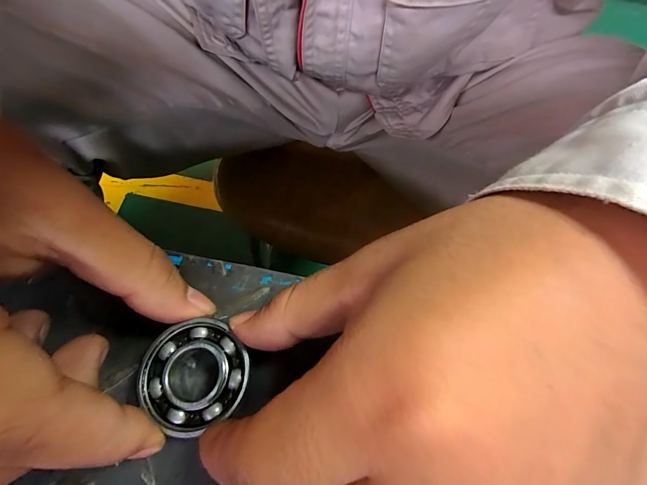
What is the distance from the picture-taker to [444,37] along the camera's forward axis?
0.697 ft

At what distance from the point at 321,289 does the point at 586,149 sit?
81mm

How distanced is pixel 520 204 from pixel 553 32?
25.7 cm

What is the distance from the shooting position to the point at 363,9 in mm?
212

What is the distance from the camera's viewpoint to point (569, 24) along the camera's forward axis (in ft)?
0.815

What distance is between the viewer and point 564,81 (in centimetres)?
23.7

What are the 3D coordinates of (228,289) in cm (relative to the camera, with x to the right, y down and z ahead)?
(-4.0, 2.0, 14.5)

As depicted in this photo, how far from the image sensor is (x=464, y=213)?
0.093 m

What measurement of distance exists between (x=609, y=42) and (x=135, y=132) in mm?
362

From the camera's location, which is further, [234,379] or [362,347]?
[234,379]

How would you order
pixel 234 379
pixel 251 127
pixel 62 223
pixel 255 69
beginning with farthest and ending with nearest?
pixel 251 127 > pixel 255 69 > pixel 234 379 > pixel 62 223

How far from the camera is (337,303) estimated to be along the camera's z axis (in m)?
0.101

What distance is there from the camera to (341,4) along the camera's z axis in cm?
21.0

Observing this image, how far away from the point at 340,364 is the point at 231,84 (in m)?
0.327

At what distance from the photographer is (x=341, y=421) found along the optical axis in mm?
62

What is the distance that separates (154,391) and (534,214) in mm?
131

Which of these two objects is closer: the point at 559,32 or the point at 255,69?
the point at 559,32

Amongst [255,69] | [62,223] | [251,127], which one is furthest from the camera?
[251,127]

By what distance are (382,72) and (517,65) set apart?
0.115 m

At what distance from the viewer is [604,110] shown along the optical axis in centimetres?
10.8

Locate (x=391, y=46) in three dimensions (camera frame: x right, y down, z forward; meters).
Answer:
(0.044, -0.128, 0.222)

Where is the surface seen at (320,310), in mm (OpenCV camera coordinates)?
(-1, 21, 105)
